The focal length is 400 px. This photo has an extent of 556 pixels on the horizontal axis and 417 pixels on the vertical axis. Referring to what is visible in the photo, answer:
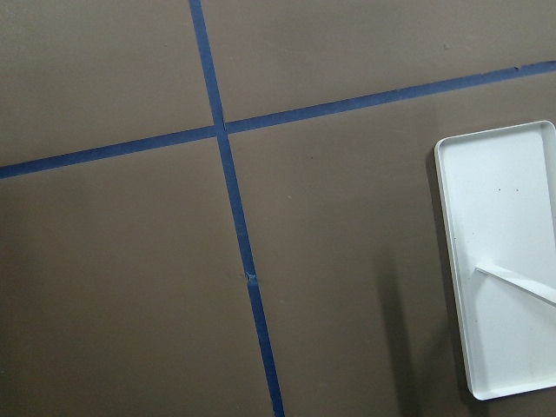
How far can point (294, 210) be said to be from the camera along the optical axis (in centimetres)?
36.1

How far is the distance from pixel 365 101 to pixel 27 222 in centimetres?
31.6

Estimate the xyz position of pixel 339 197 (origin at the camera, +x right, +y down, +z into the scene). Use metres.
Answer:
(0.054, -0.012, 0.361)

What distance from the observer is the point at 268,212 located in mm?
360

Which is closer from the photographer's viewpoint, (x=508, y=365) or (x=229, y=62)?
(x=229, y=62)

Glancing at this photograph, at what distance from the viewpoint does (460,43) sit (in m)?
0.353

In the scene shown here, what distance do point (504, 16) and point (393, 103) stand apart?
0.123m

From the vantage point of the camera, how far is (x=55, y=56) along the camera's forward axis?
1.134 ft

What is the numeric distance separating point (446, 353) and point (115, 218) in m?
0.325

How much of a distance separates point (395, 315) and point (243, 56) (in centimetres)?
26.8

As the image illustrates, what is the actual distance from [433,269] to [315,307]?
0.113 metres

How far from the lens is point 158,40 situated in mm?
347

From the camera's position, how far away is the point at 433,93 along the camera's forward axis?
35.6 cm

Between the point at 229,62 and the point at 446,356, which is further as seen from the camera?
the point at 446,356

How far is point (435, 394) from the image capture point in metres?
0.376

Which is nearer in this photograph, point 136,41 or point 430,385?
point 136,41

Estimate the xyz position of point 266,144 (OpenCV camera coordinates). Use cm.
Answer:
(-1.1, -5.8, 35.6)

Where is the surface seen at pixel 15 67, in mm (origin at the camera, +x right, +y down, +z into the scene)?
(-226, -124, 346)

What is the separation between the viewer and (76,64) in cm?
34.7

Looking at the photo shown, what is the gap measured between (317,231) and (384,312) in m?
0.097

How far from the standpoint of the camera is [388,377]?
1.227ft
